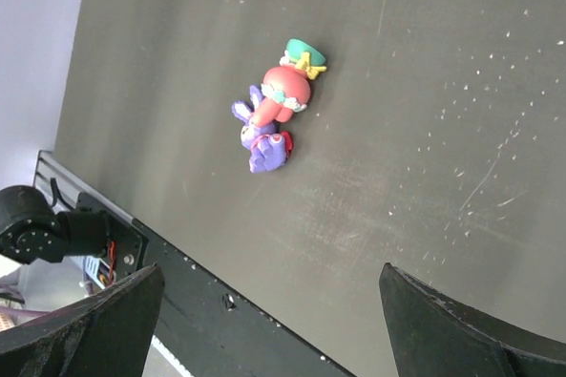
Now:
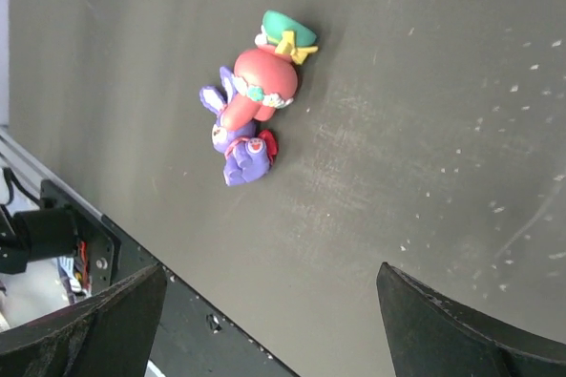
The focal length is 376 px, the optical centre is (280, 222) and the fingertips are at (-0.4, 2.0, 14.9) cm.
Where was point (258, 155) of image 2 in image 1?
[278, 145]
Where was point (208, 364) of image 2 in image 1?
[221, 340]
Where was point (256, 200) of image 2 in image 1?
[273, 189]
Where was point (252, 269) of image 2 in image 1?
[266, 248]
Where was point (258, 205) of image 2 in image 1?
[274, 193]
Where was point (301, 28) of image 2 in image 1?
[315, 51]
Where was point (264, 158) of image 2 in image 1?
[282, 150]
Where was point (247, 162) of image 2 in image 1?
[269, 150]
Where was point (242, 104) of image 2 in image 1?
[268, 105]
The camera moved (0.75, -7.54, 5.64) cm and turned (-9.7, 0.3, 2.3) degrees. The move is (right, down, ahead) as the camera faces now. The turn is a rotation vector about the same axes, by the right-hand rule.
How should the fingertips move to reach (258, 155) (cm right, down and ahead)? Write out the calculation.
Same point in image 1: (278, 145)
Lens distortion: small
With the camera's turn undone = (278, 145) rotated by (9.7, -0.3, -2.3) degrees = (271, 76)
Disparity in y = 76 - 155 = -79 px
Pixels from centre = 76 - 222 = -146 px
Depth = (focal length × move down - pixels from centre × move ahead) / disparity = (376 × (-7.54) - (-146) × 5.64) / (-79) = (-2835.04 - (-823.44)) / (-79) = -2011.6 / (-79) = 25.5 cm
Right of the camera = (x - centre x) × depth / focal length = (258 - 280) × 25.5 / 376 = -1.5 cm
Down from the camera = (y - centre y) × depth / focal length = (155 - 222) × 25.5 / 376 = -4.5 cm
From the fingertips = (right, down, depth) - fingertips = (-1.5, -4.5, 25.5) - (-0.4, 2.0, 14.9) = (-1.1, -6.5, 10.6) cm
Between the fingers? no
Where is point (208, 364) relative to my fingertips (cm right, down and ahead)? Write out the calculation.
Same point in image 1: (221, 340)
Lens distortion: small
With the camera's turn undone = (221, 340) rotated by (9.7, -0.3, -2.3) degrees = (225, 275)
Disparity in y = 275 - 364 = -89 px
Pixels from centre = 275 - 222 = 53 px
Depth = (focal length × move down - pixels from centre × move ahead) / disparity = (376 × (-7.54) - 53 × 5.64) / (-89) = (-2835.04 - 298.92) / (-89) = -3133.96 / (-89) = 35.2 cm
Right of the camera = (x - centre x) × depth / focal length = (208 - 280) × 35.2 / 376 = -6.7 cm
Down from the camera = (y - centre y) × depth / focal length = (364 - 222) × 35.2 / 376 = 13.3 cm
From the fingertips = (right, down, depth) - fingertips = (-6.7, 13.3, 35.2) - (-0.4, 2.0, 14.9) = (-6.3, 11.3, 20.3) cm
Between the fingers? no
